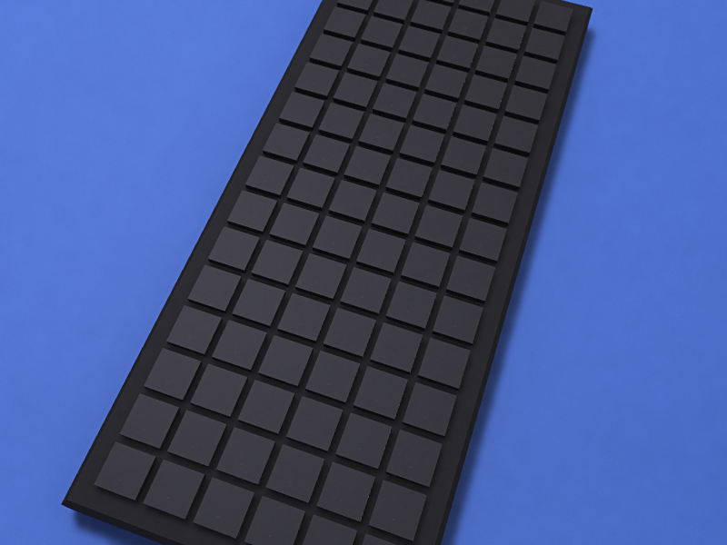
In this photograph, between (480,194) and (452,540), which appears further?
(480,194)

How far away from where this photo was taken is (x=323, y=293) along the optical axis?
29.2cm

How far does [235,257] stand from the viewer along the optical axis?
0.299 m

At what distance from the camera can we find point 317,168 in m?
0.321

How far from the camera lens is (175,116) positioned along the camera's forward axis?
1.157ft

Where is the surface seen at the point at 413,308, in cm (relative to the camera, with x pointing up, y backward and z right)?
(-1.4, -28.9, 2.0)

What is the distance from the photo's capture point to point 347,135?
32.7 centimetres

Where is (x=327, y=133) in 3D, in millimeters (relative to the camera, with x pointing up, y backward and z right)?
(62, -330, -16)

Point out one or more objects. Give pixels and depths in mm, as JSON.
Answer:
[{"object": "keyboard", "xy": [345, 286], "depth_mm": 297}]

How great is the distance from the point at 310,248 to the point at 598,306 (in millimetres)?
123

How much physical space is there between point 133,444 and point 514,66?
238mm

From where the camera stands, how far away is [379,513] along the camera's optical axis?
0.834ft

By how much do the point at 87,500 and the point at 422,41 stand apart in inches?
9.71

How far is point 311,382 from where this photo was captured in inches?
10.84

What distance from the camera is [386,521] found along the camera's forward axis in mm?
253

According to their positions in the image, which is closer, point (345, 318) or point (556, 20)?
point (345, 318)

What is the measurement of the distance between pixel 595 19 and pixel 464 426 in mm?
235

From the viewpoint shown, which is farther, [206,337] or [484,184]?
[484,184]
